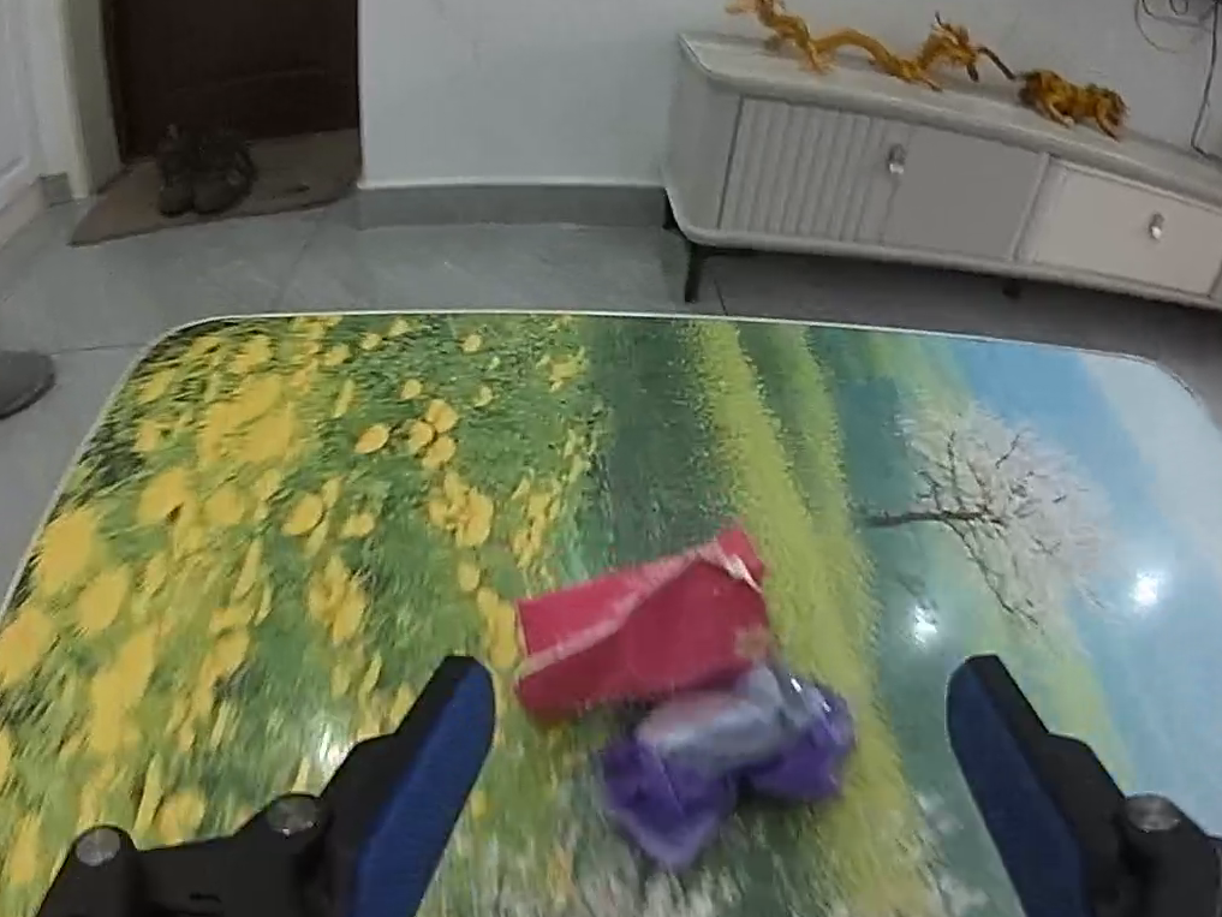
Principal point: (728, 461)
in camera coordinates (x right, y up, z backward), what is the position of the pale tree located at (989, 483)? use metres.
(0.111, -0.007, -0.294)
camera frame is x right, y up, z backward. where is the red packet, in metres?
(-0.012, -0.039, -0.182)
